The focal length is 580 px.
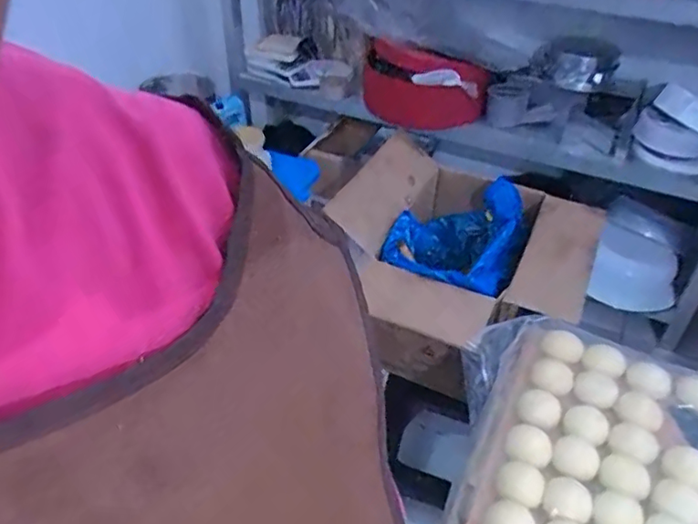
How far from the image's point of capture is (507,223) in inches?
41.11

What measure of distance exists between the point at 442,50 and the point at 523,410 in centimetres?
127.9

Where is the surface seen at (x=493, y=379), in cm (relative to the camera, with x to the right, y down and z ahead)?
(19.1, 15.6, 77.0)

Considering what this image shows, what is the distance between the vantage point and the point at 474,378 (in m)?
0.815

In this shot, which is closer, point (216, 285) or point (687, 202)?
point (216, 285)

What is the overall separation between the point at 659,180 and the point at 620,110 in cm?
23.6

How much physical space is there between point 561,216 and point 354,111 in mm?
1041

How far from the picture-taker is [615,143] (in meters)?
1.589

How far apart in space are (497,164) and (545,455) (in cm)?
151.5

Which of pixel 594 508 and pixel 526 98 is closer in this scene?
pixel 594 508

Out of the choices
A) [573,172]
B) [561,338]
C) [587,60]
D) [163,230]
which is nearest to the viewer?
[163,230]

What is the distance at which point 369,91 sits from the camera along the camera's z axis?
6.197 feet

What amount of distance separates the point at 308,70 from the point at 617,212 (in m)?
1.133

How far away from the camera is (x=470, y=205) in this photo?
1.138 metres

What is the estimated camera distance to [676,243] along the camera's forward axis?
176.1 cm

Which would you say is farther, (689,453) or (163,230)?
(689,453)

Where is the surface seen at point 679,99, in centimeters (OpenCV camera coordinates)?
(89.8, -44.0, 157.5)

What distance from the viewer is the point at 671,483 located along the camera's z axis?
619 millimetres

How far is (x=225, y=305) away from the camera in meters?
0.200

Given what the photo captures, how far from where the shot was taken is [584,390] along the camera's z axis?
28.06 inches

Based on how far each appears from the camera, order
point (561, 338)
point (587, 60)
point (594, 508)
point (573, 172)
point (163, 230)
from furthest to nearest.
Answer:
point (573, 172) → point (587, 60) → point (561, 338) → point (594, 508) → point (163, 230)

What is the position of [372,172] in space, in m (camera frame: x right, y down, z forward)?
(0.047, -0.179, 1.151)

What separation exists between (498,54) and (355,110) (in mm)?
485
